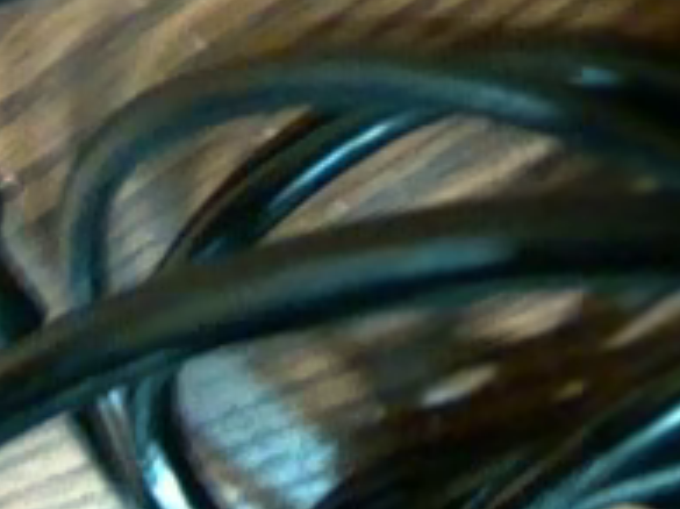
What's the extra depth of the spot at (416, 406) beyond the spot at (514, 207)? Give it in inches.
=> around 1.2 inches
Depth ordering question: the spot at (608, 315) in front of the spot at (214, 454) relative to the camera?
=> yes
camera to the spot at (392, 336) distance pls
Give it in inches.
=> around 4.1 inches
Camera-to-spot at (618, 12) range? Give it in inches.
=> around 2.8 inches
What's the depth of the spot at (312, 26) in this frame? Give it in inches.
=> around 3.4 inches
